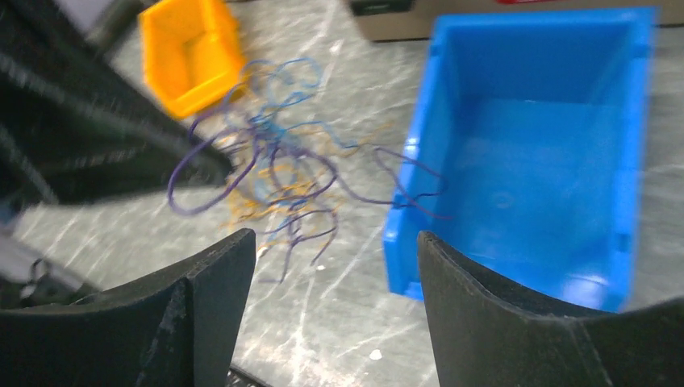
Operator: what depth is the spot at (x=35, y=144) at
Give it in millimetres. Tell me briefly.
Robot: The z-distance from the camera to the spot at (x=35, y=144) is 148 mm.
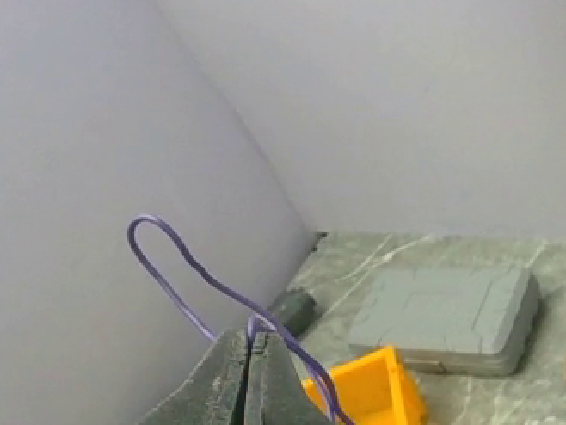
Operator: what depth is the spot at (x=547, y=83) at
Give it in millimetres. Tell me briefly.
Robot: The z-distance from the camera to the spot at (x=547, y=83) is 731 mm.
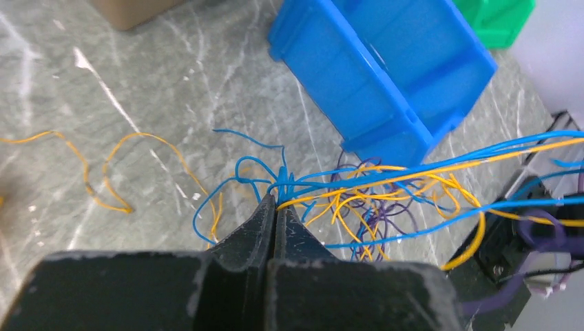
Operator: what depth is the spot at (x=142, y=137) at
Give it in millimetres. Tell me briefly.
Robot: The z-distance from the camera to the spot at (x=142, y=137) is 279 mm.
